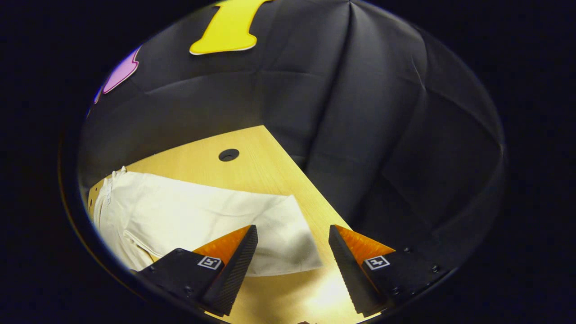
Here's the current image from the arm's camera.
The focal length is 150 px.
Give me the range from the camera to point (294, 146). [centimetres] approximately 57.3 cm
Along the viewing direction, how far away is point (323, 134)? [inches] approximately 19.3 in
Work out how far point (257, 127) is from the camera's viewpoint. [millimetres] approximately 503 mm
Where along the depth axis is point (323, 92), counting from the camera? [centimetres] approximately 42.8 cm
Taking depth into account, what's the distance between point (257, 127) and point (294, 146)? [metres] approximately 0.168 m
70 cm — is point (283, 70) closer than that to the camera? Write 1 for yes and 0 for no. 1
